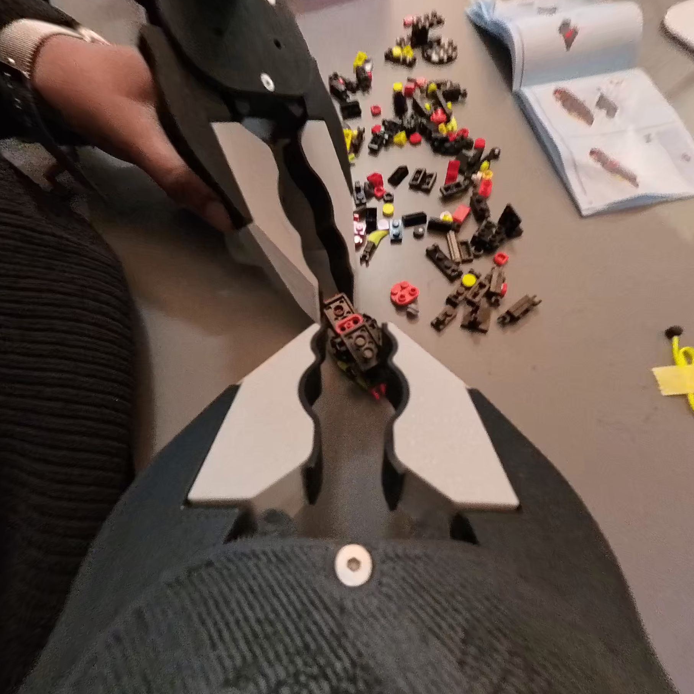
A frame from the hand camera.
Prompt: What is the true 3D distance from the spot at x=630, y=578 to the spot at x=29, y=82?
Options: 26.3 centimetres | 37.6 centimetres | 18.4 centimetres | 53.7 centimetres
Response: 37.6 centimetres

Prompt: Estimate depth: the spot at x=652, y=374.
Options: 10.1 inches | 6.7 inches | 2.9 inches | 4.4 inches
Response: 6.7 inches

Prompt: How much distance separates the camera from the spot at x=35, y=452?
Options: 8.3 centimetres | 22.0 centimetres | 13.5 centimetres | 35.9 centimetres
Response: 13.5 centimetres

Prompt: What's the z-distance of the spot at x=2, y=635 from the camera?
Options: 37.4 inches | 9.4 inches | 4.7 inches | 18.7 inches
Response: 4.7 inches

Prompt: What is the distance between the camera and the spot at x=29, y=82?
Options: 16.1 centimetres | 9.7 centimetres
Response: 16.1 centimetres

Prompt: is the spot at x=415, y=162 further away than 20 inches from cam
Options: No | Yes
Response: No

